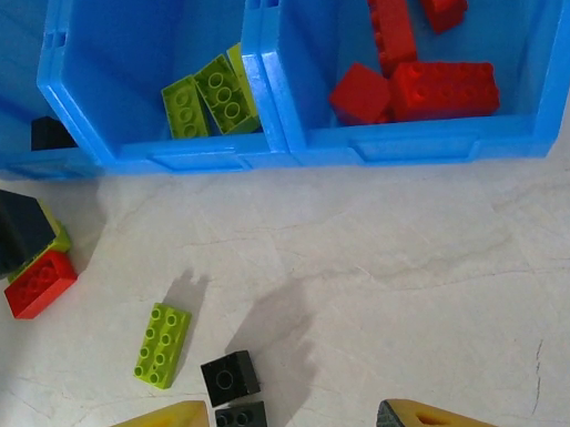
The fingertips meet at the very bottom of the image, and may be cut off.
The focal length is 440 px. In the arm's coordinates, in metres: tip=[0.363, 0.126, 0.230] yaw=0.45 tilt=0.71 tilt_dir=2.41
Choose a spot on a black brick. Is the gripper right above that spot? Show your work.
Black brick: pixel (47, 132)
Going straight down, the gripper lands at: (393, 368)
Error right in the image ≈ -0.292 m
Error up in the image ≈ 0.210 m
Image right, in the arm's axes = (cos(yaw), sin(yaw)) = (cos(0.45), sin(0.45)) = (0.900, 0.435)
Image up, in the arm's axes = (-sin(yaw), cos(yaw)) = (-0.435, 0.900)
Move = error right × image right + error up × image up = -0.292 × (0.900, 0.435) + 0.210 × (-0.435, 0.900) = (-0.354, 0.062) m
Target = tip + move = (0.363, 0.126) + (-0.354, 0.062) = (0.009, 0.188) m
Distance to move = √((-0.354)² + 0.062²) = 0.359 m
Lined up (within 0.02 m)? 0.359 ≥ 0.02, so no
